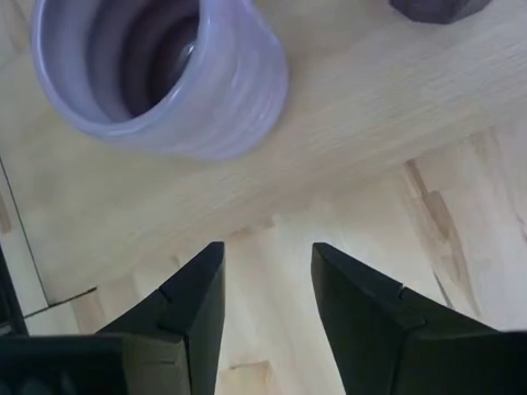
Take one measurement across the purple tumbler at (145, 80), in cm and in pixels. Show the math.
Real span ≈ 12.2 cm
Endpoints: (38, 80), (288, 80)
Apparent span = 288 - 38 = 250 px
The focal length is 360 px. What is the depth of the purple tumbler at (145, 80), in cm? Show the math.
Distance from the camera = focal length * real span / apparent span = 360 * 12.2 / 250 = 17.6 cm
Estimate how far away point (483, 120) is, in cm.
17.8
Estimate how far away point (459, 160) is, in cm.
22.3
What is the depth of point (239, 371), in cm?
27.6
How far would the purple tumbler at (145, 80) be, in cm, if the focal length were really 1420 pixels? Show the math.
Distance from the camera = focal length * real span / apparent span = 1420 * 12.2 / 250 = 69.3 cm
